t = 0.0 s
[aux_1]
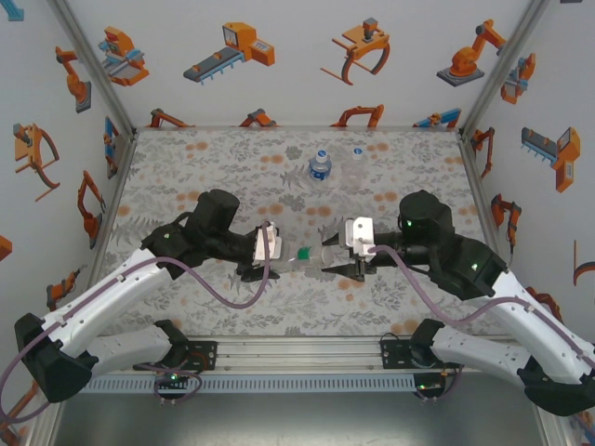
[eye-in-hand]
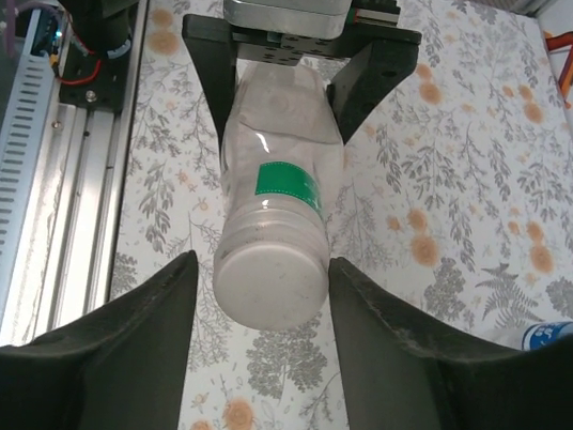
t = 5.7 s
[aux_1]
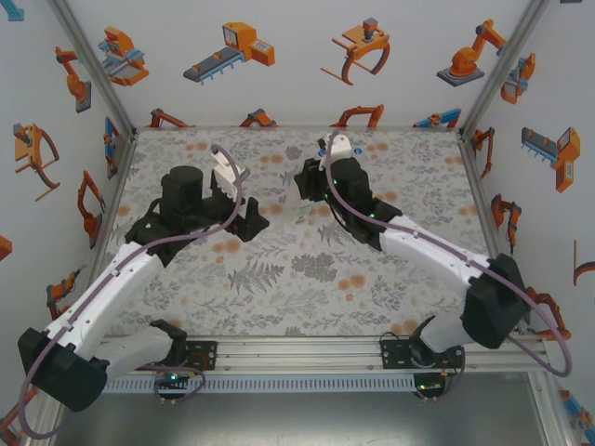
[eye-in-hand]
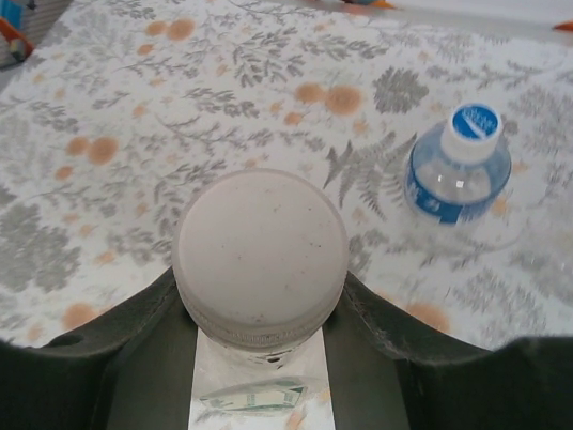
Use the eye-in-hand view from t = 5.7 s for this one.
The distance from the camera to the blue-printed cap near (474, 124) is 25 cm.
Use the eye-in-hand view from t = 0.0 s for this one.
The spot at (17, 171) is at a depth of 43 cm.
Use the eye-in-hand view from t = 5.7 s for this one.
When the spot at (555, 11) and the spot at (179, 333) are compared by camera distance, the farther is the spot at (555, 11).
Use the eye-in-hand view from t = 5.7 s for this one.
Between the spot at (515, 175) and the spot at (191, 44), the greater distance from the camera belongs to the spot at (191, 44).
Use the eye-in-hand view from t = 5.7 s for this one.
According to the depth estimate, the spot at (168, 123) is 50 cm from the camera.
